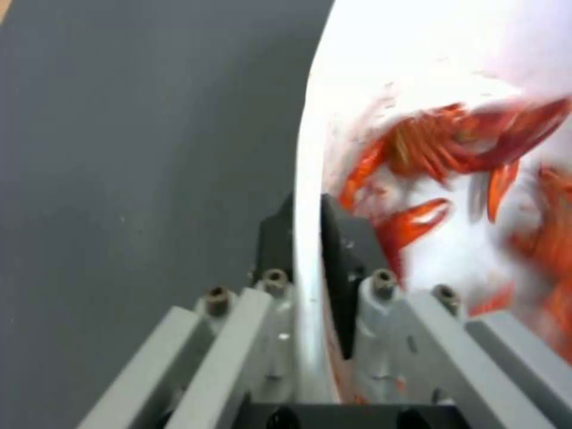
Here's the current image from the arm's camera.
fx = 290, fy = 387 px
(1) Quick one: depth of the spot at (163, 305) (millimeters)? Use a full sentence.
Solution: The camera sees the spot at (163, 305) at a depth of 159 mm.
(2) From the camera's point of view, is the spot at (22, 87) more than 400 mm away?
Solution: no
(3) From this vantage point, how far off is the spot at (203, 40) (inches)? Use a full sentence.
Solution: The camera sees the spot at (203, 40) at a depth of 8.2 in.
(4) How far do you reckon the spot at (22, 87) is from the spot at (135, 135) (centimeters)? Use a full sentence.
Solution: Taking depth into account, the spot at (22, 87) and the spot at (135, 135) are 7.2 cm apart.
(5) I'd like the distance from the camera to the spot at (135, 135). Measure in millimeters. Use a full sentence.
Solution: The spot at (135, 135) is at a depth of 181 mm.
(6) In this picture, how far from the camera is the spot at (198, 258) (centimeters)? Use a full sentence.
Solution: The distance between the lens and the spot at (198, 258) is 16.9 cm.
